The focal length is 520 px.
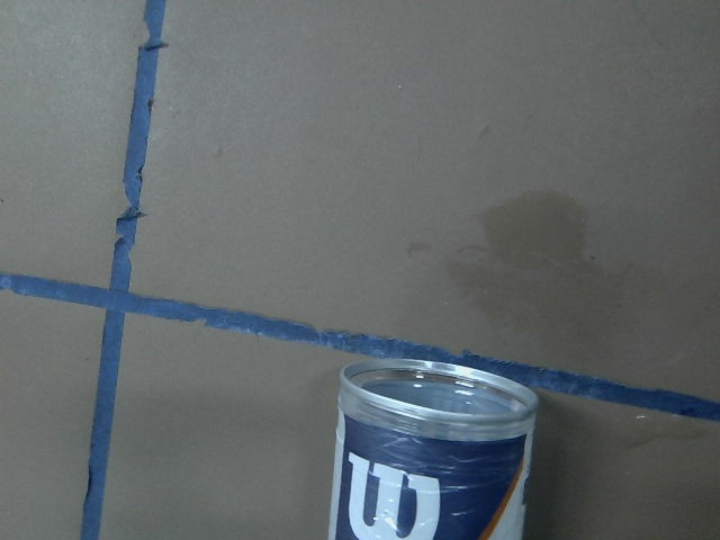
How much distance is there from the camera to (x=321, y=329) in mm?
251

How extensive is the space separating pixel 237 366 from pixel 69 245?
4.15 inches

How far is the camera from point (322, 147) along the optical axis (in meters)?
0.247

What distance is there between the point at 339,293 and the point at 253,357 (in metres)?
0.053

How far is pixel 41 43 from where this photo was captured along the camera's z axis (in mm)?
260

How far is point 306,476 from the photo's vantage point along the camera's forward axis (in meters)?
0.255

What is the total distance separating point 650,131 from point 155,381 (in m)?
0.260

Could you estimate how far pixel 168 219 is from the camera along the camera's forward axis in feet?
0.842

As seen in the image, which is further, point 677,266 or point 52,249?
point 52,249

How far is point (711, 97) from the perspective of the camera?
0.743 ft

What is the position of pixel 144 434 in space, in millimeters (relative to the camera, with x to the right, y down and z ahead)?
(-109, 82, 264)

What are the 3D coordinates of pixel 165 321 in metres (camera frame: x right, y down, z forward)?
(-0.096, 0.024, 0.259)

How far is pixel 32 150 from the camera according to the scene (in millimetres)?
263

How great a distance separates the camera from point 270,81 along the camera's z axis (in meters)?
0.248

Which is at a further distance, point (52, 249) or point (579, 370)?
point (52, 249)

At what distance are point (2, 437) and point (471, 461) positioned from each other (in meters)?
0.246

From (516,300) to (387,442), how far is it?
0.097 m

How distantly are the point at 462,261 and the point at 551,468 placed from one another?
0.340 feet

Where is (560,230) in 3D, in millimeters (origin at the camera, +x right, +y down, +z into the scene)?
(90, -19, 236)

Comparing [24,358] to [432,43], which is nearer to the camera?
[432,43]

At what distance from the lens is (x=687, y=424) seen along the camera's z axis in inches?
9.16
